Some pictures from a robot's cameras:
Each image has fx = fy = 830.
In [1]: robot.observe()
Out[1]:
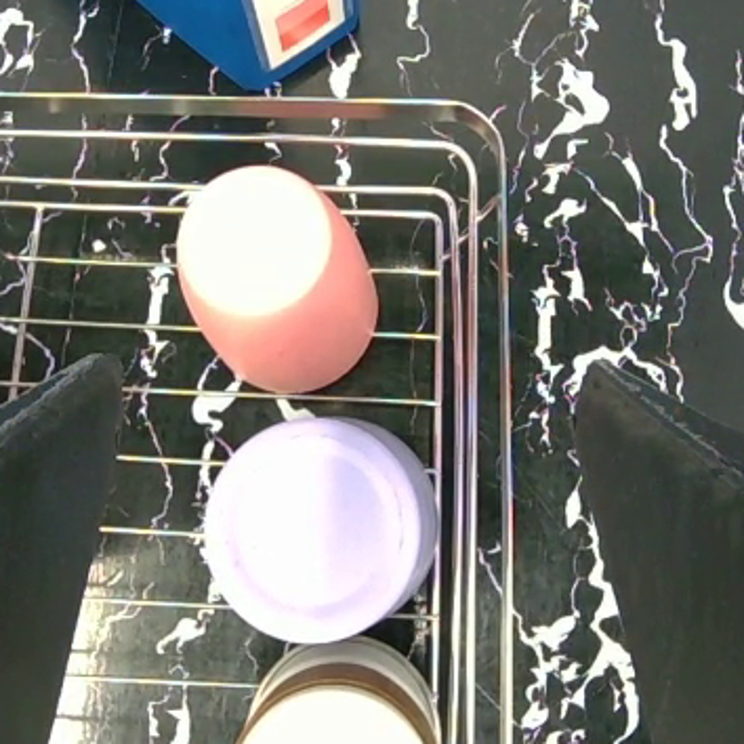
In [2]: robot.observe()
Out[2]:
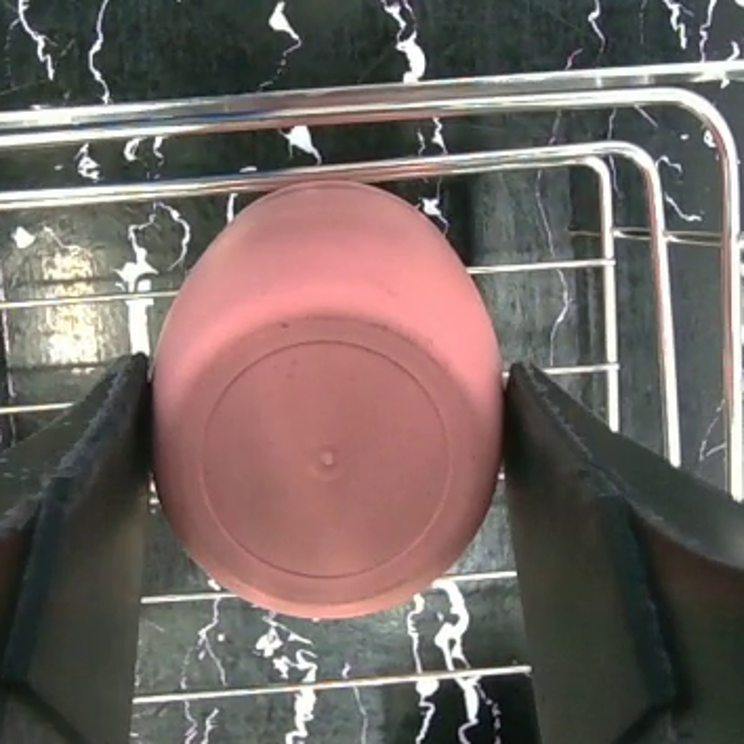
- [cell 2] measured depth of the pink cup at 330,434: 12.0 cm
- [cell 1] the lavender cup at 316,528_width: 6.5 cm
